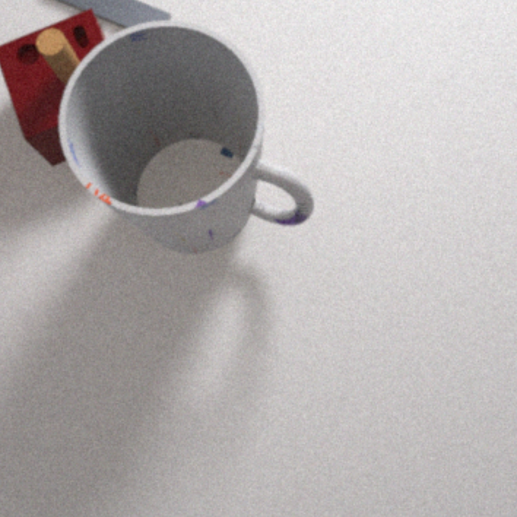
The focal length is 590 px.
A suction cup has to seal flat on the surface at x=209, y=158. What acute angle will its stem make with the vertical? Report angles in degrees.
0°.

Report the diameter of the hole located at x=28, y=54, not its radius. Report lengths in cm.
1.6 cm.

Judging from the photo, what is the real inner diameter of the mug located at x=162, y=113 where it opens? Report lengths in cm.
9.3 cm.

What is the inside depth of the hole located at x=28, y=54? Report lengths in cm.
0.8 cm.

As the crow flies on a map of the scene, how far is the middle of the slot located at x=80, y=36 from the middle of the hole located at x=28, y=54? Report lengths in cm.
3.6 cm.

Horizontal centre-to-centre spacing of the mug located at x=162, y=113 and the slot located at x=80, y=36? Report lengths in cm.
11.5 cm.

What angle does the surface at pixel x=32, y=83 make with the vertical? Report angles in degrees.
90°.

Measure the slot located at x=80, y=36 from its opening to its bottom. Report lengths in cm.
1.2 cm.

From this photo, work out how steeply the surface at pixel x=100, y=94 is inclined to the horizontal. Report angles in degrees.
87°.

